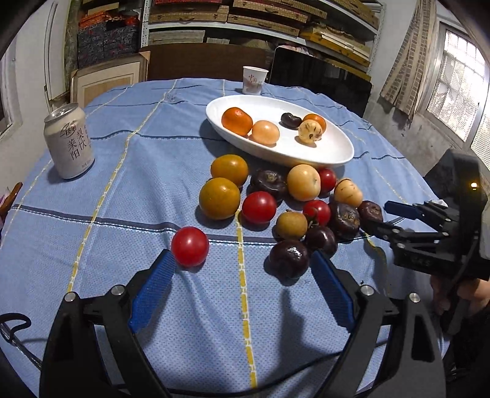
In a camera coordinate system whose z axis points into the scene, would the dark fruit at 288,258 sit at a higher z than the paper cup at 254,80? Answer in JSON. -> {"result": "no"}
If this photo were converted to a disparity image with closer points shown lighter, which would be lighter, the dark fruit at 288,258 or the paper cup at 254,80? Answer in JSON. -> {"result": "the dark fruit"}
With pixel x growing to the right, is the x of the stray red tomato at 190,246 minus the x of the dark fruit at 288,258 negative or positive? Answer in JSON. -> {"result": "negative"}
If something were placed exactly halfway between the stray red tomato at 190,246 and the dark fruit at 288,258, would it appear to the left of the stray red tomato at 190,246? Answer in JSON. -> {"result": "no"}
